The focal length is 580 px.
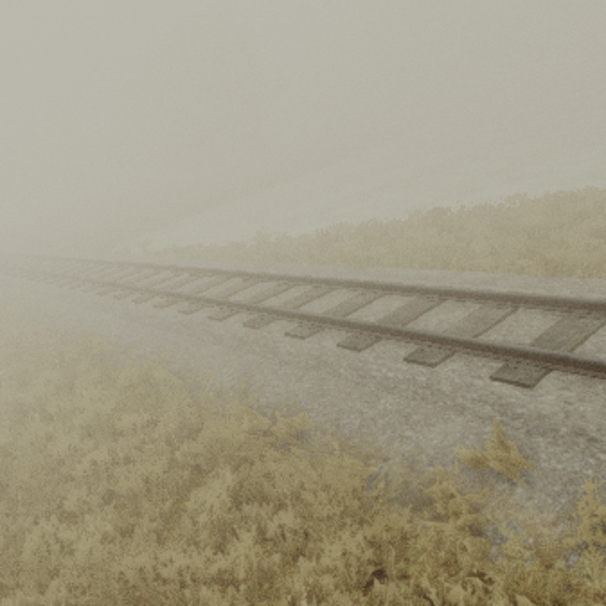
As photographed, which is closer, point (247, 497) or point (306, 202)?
point (247, 497)

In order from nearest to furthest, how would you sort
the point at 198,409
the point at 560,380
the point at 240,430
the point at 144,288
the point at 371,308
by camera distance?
1. the point at 560,380
2. the point at 240,430
3. the point at 198,409
4. the point at 371,308
5. the point at 144,288

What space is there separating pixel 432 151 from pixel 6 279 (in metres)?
29.7

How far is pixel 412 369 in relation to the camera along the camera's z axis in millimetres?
7679

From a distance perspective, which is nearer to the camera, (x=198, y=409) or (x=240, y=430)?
(x=240, y=430)

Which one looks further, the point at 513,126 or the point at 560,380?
the point at 513,126

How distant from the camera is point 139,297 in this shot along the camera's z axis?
14.3 meters

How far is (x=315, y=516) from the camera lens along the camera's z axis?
225 inches

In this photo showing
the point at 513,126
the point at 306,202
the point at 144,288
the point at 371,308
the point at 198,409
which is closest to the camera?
the point at 198,409

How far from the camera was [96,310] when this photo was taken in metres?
14.9

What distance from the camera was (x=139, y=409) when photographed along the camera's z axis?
8.73 meters

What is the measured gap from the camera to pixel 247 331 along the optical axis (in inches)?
407

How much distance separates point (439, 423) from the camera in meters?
6.68

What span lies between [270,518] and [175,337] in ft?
19.1

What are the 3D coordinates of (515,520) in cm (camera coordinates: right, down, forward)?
(171, 178, 524)

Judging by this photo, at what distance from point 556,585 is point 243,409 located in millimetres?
3978

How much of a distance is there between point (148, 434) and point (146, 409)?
138 cm

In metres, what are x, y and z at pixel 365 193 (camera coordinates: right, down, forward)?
(3.08, -5.73, 29.80)

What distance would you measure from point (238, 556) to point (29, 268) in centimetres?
2044

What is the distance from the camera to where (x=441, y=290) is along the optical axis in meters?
9.59

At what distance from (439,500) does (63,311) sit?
13.0m

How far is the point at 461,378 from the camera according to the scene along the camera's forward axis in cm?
719
